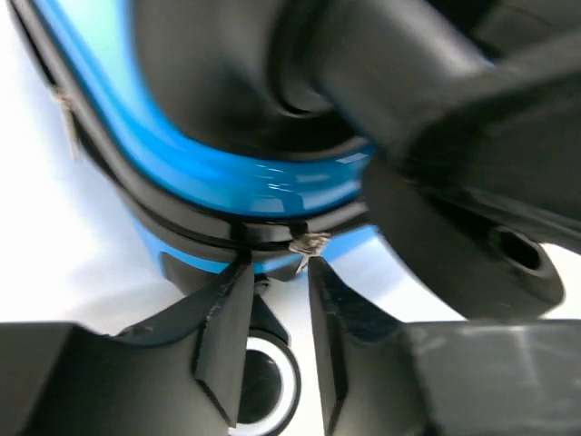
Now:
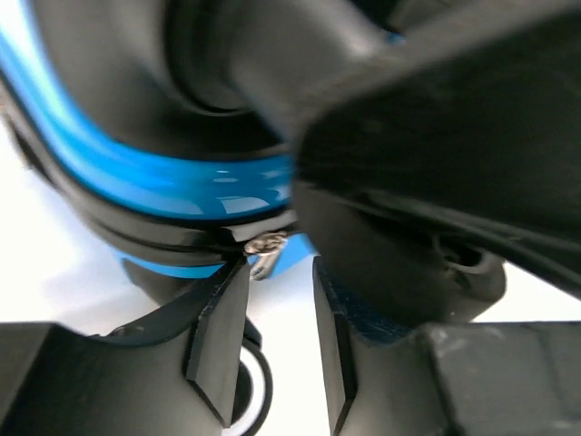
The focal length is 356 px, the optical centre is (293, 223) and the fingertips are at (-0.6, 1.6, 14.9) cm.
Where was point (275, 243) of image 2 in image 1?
[317, 243]
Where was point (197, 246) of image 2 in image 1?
[237, 242]
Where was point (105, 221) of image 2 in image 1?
[155, 209]
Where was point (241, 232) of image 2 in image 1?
[285, 230]
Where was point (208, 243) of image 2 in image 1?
[249, 240]
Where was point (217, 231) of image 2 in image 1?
[262, 225]
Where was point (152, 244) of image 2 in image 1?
[195, 237]
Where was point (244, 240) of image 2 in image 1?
[288, 238]
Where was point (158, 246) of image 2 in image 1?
[199, 239]
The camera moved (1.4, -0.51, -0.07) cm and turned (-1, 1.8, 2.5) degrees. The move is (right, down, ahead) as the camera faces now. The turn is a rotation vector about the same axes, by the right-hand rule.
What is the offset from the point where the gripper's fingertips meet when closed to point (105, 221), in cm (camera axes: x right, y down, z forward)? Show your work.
Match in image 1: (155, 209)
Lens distortion: small
Corrected for the turn = (155, 209) rotated by (1, -1.8, -2.5) degrees = (141, 209)
Disparity in x = 141 - 105 = 36 px
Pixels from centre = 141 - 293 = -152 px
Depth = (focal length * move right - pixels from centre * move ahead) / disparity = (356 * 1.4 - (-152) * (-0.07)) / 36 = (498.4 - 10.64) / 36 = 487.76 / 36 = 13.5 cm
Right of the camera = (x - centre x) * depth / focal length = (105 - 293) * 13.5 / 356 = -7.1 cm
Down from the camera = (y - centre y) * depth / focal length = (221 - 223) * 13.5 / 356 = -0.1 cm
From the fingertips = (right, down, depth) - fingertips = (-7.1, -0.1, 13.5) - (-0.6, 1.6, 14.9) = (-6.5, -1.7, -1.4) cm
Between the fingers? no
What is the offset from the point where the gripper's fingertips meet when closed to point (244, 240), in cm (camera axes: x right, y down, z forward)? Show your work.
Match in image 1: (288, 238)
Lens distortion: small
Corrected for the turn = (288, 238) rotated by (1, -1.8, -2.5) degrees = (277, 232)
Disparity in x = 277 - 244 = 33 px
Pixels from centre = 277 - 293 = -16 px
Depth = (focal length * move right - pixels from centre * move ahead) / disparity = (356 * 1.4 - (-16) * (-0.07)) / 33 = (498.4 - 1.12) / 33 = 497.28 / 33 = 15.1 cm
Right of the camera = (x - centre x) * depth / focal length = (244 - 293) * 15.1 / 356 = -2.1 cm
Down from the camera = (y - centre y) * depth / focal length = (240 - 223) * 15.1 / 356 = 0.7 cm
From the fingertips = (right, down, depth) - fingertips = (-2.1, 0.7, 15.1) - (-0.6, 1.6, 14.9) = (-1.5, -0.9, 0.2) cm
Between the fingers? maybe
